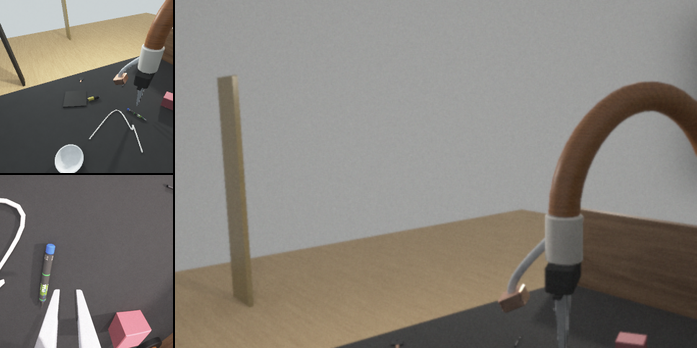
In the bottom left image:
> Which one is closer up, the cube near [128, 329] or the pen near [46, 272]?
the pen
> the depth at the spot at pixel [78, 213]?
around 10.9 centimeters
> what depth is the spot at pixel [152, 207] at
around 11.7 centimeters
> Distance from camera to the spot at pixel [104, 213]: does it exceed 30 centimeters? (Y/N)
N
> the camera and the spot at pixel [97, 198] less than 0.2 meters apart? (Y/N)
Y
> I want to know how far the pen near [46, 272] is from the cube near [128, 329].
around 13.1 centimeters
